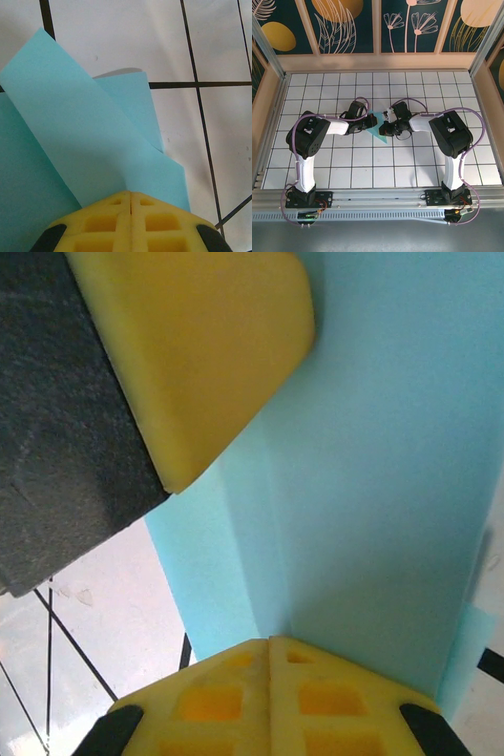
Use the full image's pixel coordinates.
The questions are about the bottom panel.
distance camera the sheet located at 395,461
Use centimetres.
6.9 centimetres.

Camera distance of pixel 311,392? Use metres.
0.076 metres.

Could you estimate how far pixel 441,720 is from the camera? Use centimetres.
5.8 centimetres.

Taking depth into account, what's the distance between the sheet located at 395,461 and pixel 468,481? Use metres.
0.012 metres.

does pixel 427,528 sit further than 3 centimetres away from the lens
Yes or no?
Yes.

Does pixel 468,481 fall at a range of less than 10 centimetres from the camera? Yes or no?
Yes.

